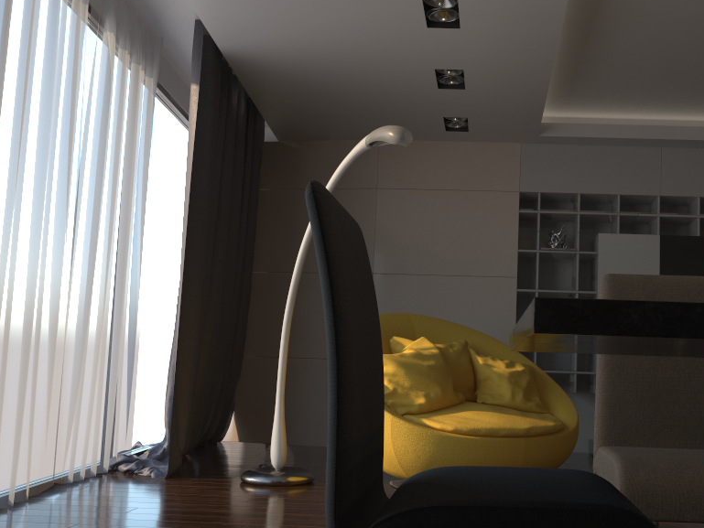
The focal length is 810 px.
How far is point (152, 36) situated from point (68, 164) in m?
1.57

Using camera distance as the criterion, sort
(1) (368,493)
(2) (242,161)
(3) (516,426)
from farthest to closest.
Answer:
(2) (242,161) > (3) (516,426) > (1) (368,493)

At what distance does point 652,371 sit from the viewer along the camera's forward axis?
2.14 metres

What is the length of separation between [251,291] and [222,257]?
115 centimetres

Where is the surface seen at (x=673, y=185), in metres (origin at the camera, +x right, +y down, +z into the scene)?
(2.57, -0.64, 6.20)

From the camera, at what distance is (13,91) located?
362cm

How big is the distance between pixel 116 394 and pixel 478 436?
7.22 feet

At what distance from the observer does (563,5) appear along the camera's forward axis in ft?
13.0

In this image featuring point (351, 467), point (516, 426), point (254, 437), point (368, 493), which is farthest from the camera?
point (254, 437)

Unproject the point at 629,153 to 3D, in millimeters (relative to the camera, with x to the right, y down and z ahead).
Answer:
(2233, -900, 6293)

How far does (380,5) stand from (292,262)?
2964 mm

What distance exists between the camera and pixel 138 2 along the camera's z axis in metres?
4.87

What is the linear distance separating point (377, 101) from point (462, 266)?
1529 millimetres

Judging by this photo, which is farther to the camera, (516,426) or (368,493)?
(516,426)

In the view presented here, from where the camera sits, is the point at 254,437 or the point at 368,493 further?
the point at 254,437

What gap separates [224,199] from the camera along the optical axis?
5.74 metres

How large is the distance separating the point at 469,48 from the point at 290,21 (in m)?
1.01

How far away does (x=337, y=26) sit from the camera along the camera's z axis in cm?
450

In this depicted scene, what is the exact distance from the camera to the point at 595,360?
618 cm

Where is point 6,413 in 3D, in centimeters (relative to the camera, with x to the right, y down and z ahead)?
(-146, 64, 369)

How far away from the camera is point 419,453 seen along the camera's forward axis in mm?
3966

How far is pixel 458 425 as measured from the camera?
403 centimetres

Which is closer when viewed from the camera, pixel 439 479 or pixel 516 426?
pixel 439 479
